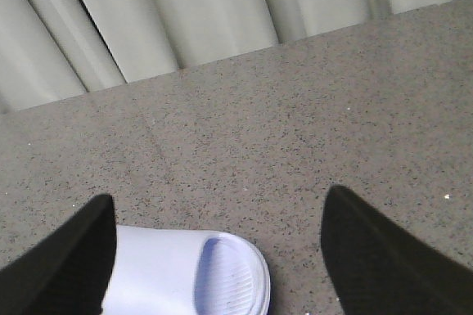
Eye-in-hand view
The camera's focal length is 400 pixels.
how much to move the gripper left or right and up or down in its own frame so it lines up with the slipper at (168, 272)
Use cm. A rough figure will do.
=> 4 cm to the left, then 14 cm down.
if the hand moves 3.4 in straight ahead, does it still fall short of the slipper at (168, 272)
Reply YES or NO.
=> YES
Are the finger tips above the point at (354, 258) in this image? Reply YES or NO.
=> YES.
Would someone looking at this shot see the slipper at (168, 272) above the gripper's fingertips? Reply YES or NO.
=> NO.
